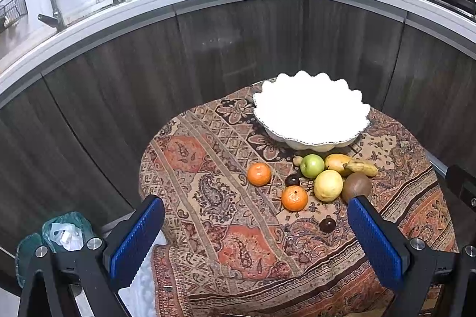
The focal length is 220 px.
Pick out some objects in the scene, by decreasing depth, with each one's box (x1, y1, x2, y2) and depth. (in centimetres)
- white scalloped bowl: [253, 71, 371, 152]; 58.2 cm
- green apple: [300, 154, 325, 179]; 41.8 cm
- orange tangerine: [247, 163, 272, 187]; 41.7 cm
- orange tangerine: [281, 185, 308, 212]; 37.2 cm
- brown kiwi: [341, 172, 372, 203]; 36.7 cm

